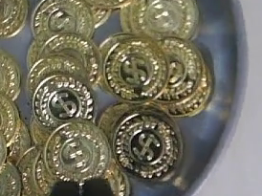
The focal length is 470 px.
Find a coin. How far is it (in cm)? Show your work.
Position in the image: (73, 150)
Opposite edges: (45, 164), (107, 142)
Span in the image = √((107 - 45)² + (164 - 142)²) = 66 px
True span ≈ 3.3 cm
Distance = focal length × true span / span in the image = 470 × 3.3 / 66 = 23.5 cm
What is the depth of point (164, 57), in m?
0.235
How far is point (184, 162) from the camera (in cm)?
22.9
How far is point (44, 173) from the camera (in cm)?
23.7
